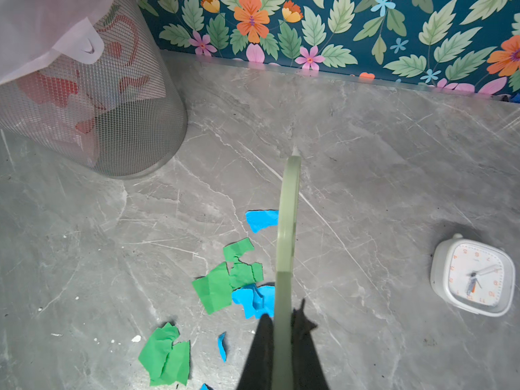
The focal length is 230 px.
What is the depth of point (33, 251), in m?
0.387
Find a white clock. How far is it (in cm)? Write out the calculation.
Location: (473, 270)
Edges: (461, 308), (485, 244)
Size in the image = √((485 - 461)² + (308 - 244)²) = 68 px
Actual size ≈ 9.4 cm
Depth = focal length × actual size / size in the image = 230 × 9.4 / 68 = 31.8 cm
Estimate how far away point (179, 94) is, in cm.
48.3
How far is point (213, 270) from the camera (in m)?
0.368
